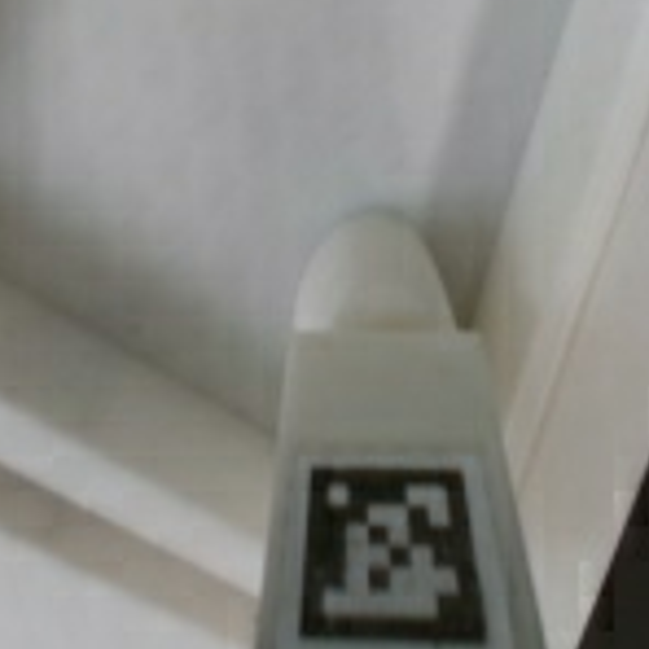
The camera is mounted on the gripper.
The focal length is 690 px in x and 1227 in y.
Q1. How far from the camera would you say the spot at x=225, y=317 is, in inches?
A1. 5.7

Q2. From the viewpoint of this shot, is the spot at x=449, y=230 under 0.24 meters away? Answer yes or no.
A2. yes

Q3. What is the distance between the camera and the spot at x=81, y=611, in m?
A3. 0.130

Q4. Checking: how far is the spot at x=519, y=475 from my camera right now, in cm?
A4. 12.6

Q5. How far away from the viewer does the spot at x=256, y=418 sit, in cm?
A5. 14.9

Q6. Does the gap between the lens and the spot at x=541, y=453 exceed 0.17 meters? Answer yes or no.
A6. no

